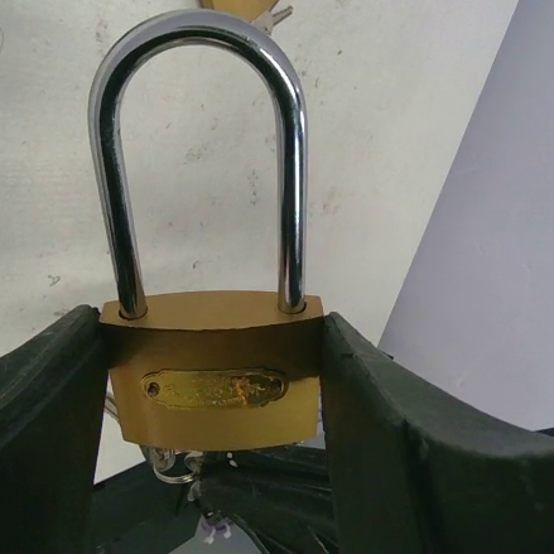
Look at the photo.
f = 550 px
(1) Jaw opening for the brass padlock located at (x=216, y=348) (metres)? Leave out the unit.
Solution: 0.05
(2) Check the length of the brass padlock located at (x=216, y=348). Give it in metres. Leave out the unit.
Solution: 0.10
